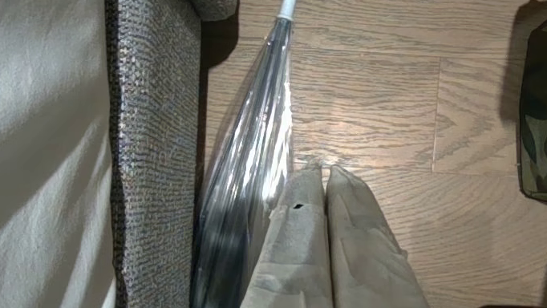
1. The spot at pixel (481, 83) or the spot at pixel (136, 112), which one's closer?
the spot at pixel (136, 112)
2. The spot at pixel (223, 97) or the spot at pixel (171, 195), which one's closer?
the spot at pixel (171, 195)
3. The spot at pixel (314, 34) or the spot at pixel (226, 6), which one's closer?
the spot at pixel (226, 6)
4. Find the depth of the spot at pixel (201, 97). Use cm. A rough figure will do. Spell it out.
sixty-three centimetres
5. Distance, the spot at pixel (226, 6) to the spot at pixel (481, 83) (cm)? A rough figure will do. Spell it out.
thirty-two centimetres
